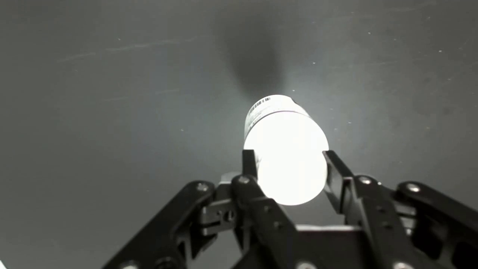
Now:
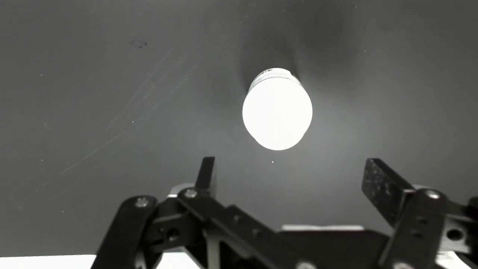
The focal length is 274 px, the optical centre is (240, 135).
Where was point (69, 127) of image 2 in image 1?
hidden
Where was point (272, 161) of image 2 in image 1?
hidden
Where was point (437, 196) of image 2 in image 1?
on the gripper
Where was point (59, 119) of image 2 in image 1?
hidden
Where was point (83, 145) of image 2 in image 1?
hidden
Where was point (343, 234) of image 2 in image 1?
on the gripper
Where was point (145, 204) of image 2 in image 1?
on the gripper
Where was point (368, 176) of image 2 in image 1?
on the gripper
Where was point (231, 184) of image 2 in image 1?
hidden
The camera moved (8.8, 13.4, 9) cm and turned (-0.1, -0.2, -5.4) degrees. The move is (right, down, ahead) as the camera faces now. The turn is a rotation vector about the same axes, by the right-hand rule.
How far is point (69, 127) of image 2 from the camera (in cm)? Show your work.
Match in image 1: hidden, so can't triangulate
Depth ≈ 32.5 cm
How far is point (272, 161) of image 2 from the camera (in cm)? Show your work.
Match in image 1: hidden, so can't triangulate
Depth ≈ 31.6 cm
